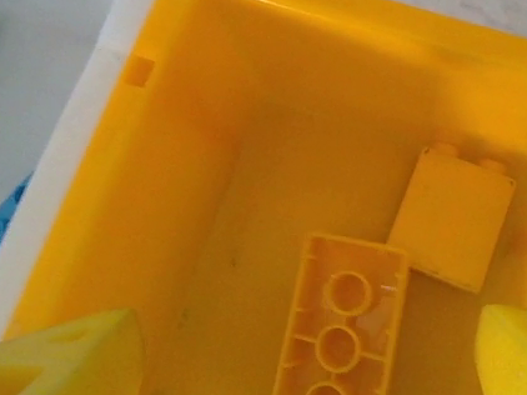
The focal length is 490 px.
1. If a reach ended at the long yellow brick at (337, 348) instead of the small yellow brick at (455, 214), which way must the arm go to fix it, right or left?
right
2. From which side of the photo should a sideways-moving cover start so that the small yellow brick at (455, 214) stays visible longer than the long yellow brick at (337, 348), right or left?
left
